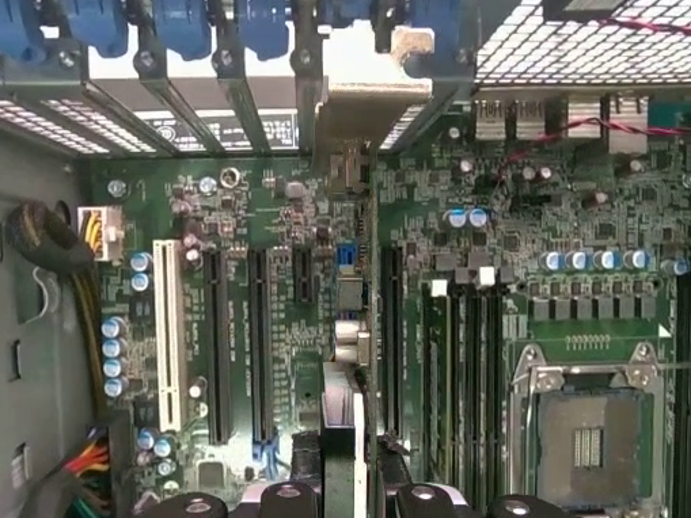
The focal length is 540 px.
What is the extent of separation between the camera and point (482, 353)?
10.02 inches

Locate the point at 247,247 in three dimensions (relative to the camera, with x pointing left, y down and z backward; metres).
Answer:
(0.045, -0.005, -0.248)

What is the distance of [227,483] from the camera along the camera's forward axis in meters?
0.247

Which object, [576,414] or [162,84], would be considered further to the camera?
[576,414]

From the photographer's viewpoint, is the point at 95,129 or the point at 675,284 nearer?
the point at 95,129

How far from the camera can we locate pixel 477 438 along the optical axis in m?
0.253

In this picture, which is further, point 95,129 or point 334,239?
point 334,239

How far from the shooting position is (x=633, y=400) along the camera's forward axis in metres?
0.260

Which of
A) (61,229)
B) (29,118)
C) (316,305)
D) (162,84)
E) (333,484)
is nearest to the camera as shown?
(333,484)

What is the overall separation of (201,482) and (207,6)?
8.10 inches

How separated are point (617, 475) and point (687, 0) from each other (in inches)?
8.54

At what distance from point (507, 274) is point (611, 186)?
0.073 meters

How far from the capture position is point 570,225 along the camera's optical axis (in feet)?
0.847

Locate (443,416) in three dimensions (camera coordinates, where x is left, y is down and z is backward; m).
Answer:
(-0.046, 0.075, -0.253)

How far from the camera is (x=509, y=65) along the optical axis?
0.636 ft

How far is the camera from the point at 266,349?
24.7cm

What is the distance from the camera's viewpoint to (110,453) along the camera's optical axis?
0.220m

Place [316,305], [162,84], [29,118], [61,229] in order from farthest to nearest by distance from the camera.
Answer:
[316,305], [61,229], [29,118], [162,84]

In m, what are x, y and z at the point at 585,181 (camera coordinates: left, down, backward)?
(-0.113, -0.037, -0.259)

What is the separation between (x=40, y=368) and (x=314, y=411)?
119mm

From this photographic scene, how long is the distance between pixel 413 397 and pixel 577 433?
8.2cm

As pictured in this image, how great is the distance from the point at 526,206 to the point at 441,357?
0.079 metres

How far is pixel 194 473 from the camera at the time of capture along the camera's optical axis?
0.246m
